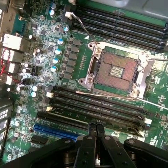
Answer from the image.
The real width of the empty CPU socket at (115, 72) is roughly 6 cm.
The range from the camera to the empty CPU socket at (115, 72) is 21 cm.
